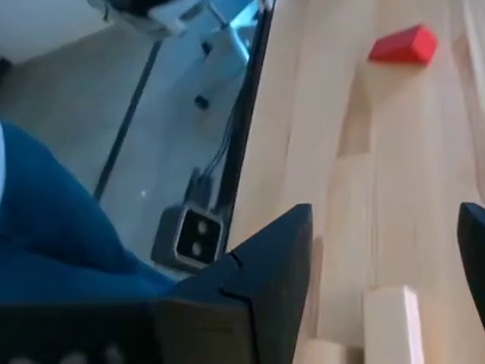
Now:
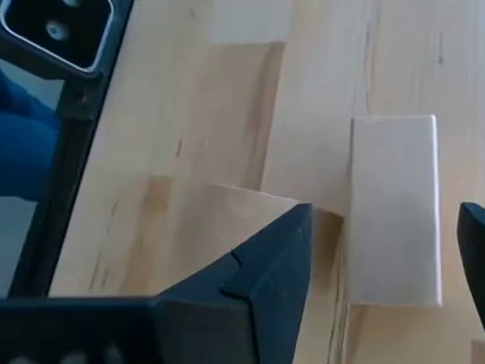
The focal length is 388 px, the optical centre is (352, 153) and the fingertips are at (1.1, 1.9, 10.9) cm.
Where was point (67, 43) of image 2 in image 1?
[201, 255]
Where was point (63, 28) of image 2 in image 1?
[199, 246]
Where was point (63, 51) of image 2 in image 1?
[200, 258]
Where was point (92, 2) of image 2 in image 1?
[211, 226]
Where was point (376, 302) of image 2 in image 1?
out of view
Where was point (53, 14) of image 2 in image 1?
[195, 240]
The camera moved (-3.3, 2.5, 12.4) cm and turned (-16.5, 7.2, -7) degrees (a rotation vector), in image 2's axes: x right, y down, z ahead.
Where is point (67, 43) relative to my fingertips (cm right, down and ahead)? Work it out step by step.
In image 1: (201, 255)
Lens distortion: small
Corrected for the turn = (201, 255) rotated by (16.5, -7.2, 7) degrees = (142, 121)
Parallax in y = 121 - 43 = 78 px
Pixels from centre = 121 - 153 = -32 px
Depth = (focal length * move down - pixels from centre * move ahead) / parallax = (388 * 2.5 - (-32) * 12.4) / 78 = (970 - (-396.8)) / 78 = 1366.8 / 78 = 17.5 cm
Right of the camera ≈ -13.0 cm
Down from the camera ≈ -5.0 cm
From the fingertips = (right, down, depth) - fingertips = (-13.0, -5.0, 17.5) - (1.1, 1.9, 10.9) = (-14.1, -6.9, 6.6) cm
Would the fingertips close on that exact spot? no
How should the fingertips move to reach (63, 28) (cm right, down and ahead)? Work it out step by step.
In image 1: (199, 246)
Lens distortion: small
Corrected for the turn = (199, 246) rotated by (16.5, -7.2, 7) degrees = (139, 112)
Parallax in y = 112 - 28 = 84 px
Pixels from centre = 112 - 153 = -41 px
Depth = (focal length * move down - pixels from centre * move ahead) / parallax = (388 * 2.5 - (-41) * 12.4) / 84 = (970 - (-508.4)) / 84 = 1478.4 / 84 = 17.6 cm
Right of the camera ≈ -13.3 cm
Down from the camera ≈ -5.8 cm
From the fingertips = (right, down, depth) - fingertips = (-13.3, -5.8, 17.6) - (1.1, 1.9, 10.9) = (-14.4, -7.7, 6.7) cm
Would the fingertips close on that exact spot? no
